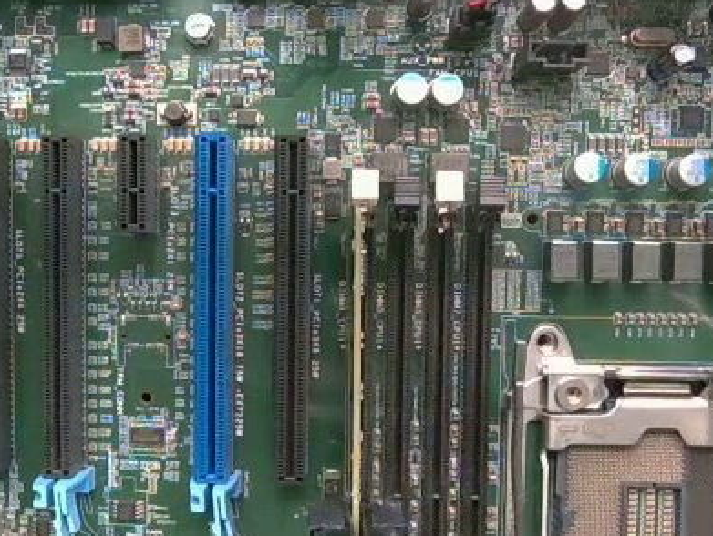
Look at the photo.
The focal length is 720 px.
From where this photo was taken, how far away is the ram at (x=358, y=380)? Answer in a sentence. From the viewpoint of this photo, the ram at (x=358, y=380) is 187 mm away.
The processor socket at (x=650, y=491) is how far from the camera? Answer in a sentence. The image puts the processor socket at (x=650, y=491) at a depth of 193 mm.
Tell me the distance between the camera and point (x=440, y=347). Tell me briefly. From the lens, point (x=440, y=347) is about 191 mm away.
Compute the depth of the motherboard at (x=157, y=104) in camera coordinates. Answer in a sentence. The estimated depth of the motherboard at (x=157, y=104) from the camera is 189 mm.
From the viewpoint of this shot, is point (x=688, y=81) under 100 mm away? No
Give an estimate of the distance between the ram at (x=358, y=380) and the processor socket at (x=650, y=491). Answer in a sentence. Going straight from the ram at (x=358, y=380) to the processor socket at (x=650, y=491) covers 82 mm.
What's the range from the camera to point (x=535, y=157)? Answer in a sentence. Seen from the camera, point (x=535, y=157) lies at a depth of 193 mm.
